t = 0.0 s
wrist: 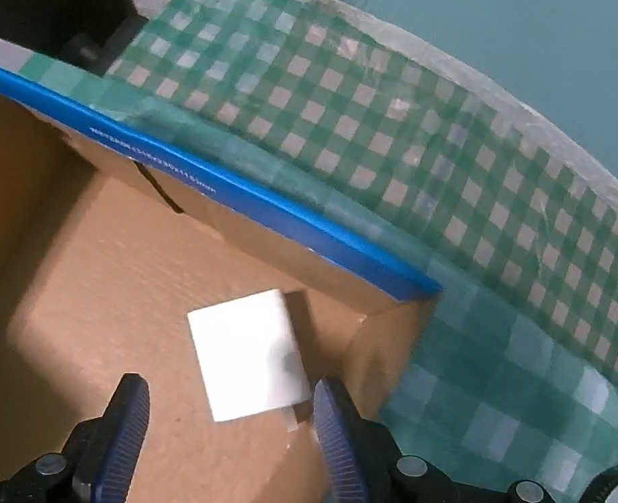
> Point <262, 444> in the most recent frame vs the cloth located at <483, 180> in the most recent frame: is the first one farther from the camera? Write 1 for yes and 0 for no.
0
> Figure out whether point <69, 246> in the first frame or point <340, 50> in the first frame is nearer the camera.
Point <69, 246> in the first frame
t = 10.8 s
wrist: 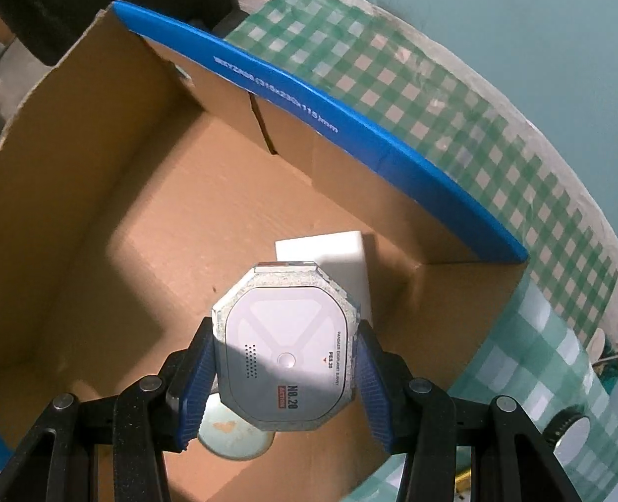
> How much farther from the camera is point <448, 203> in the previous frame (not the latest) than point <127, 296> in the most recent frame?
396 mm
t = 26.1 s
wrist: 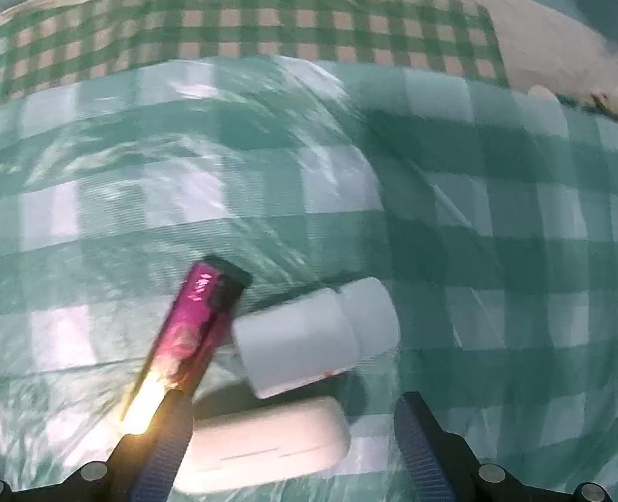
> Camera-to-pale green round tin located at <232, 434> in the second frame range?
About 128 mm
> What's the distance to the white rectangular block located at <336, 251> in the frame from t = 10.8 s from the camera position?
About 166 mm
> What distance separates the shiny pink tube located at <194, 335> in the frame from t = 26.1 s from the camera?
About 138 mm
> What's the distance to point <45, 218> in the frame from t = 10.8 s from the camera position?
About 148 mm
